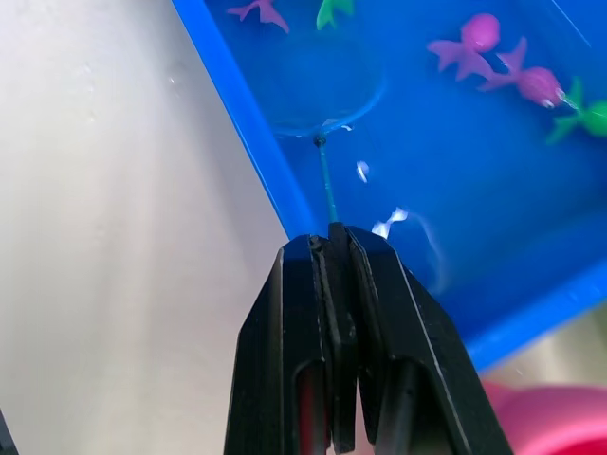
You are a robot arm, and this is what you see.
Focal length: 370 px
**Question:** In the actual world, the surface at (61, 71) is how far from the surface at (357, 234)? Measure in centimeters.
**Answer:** 21.9 centimeters

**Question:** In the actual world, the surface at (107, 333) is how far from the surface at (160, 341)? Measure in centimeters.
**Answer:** 2.7 centimeters

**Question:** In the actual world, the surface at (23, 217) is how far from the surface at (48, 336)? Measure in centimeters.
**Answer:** 6.3 centimeters

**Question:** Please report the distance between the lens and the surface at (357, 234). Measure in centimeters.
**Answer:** 8.2 centimeters

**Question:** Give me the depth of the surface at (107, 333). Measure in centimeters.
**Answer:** 18.3 centimeters

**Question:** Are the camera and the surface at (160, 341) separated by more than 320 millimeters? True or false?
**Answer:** false

